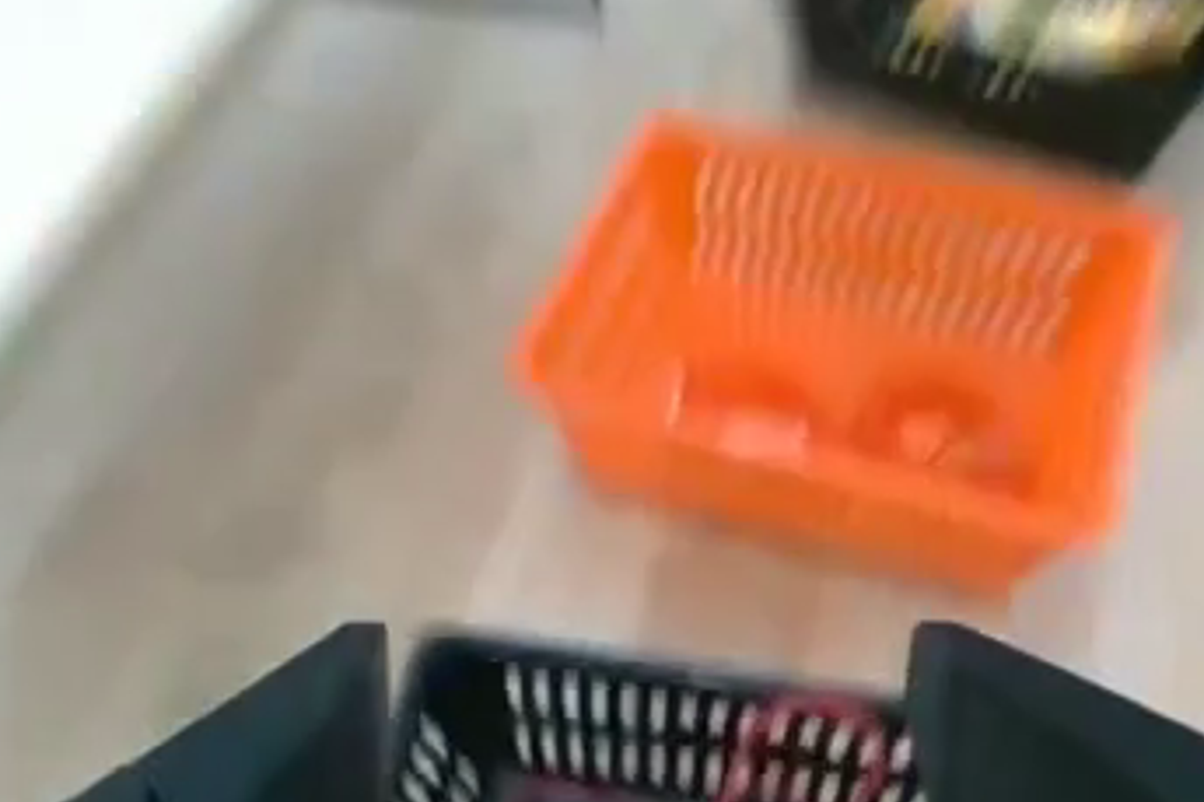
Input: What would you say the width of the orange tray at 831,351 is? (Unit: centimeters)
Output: 15.5 centimeters
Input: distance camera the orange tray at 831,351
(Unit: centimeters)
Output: 36.6 centimeters
